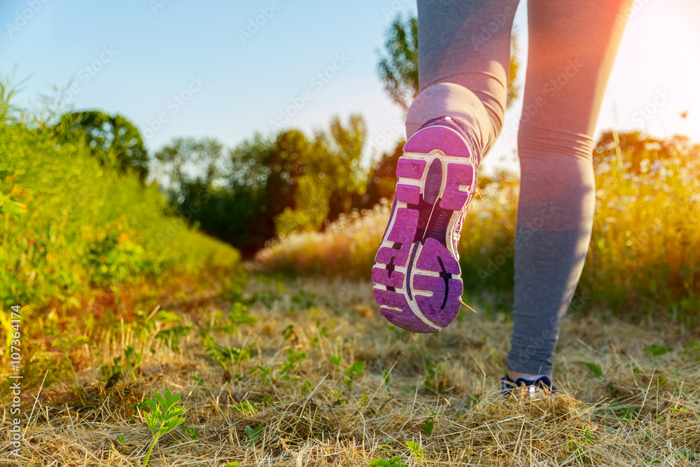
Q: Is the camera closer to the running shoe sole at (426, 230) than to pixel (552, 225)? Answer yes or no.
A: yes
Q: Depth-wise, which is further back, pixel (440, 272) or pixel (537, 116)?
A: pixel (537, 116)
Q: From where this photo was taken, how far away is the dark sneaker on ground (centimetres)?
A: 83.6
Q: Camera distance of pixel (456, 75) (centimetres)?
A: 79.2
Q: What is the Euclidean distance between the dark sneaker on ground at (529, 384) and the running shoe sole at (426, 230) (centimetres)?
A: 32.1
